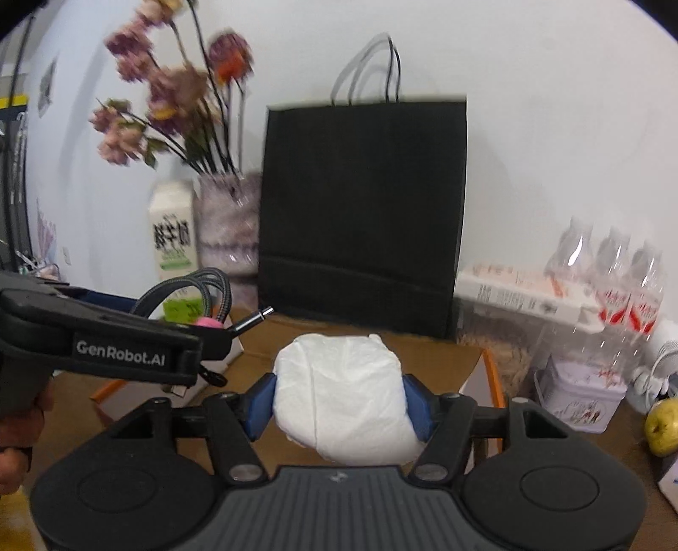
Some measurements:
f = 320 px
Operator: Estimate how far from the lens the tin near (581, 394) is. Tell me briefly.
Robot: Close to 26.0 cm.
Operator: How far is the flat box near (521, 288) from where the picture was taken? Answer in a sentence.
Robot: I'd say 26.4 cm.
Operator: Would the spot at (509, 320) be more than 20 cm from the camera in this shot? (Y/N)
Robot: Y
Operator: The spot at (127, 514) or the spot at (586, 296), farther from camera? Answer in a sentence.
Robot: The more distant is the spot at (586, 296).
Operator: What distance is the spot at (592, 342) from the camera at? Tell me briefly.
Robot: Maybe 31.1 cm.
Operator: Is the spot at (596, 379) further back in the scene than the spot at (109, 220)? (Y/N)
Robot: N
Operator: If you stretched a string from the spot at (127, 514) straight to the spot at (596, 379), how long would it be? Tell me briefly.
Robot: Estimated: 40.1 cm.
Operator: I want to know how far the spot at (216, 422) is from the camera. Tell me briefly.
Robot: Somewhere near 7.6 cm.
